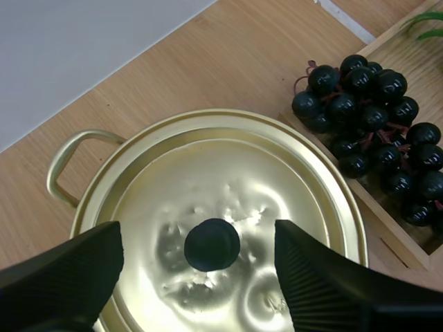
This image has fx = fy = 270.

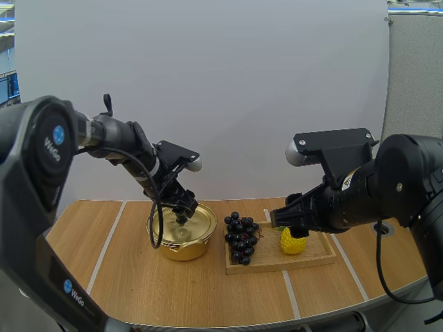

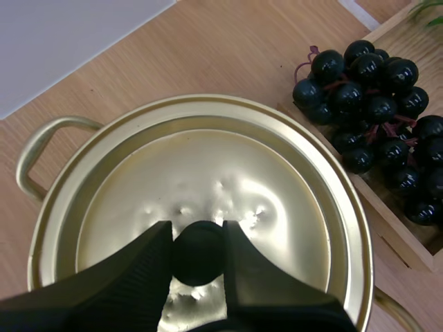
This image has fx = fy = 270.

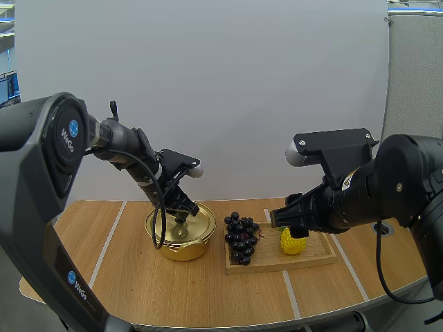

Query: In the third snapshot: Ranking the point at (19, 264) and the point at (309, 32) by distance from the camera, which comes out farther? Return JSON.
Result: {"result": "point at (309, 32)"}
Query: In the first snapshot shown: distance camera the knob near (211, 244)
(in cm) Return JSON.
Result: {"result_cm": 12.8}
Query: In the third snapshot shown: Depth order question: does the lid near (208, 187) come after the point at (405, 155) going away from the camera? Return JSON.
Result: {"result": false}
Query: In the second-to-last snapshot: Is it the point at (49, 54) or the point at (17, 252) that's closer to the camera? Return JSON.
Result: {"result": "point at (17, 252)"}
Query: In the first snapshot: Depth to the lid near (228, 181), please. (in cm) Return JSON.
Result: {"result_cm": 16.4}
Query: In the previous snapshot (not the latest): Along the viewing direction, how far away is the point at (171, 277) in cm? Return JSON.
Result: {"result_cm": 12.2}
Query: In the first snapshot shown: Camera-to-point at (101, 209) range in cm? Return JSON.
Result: {"result_cm": 16.3}
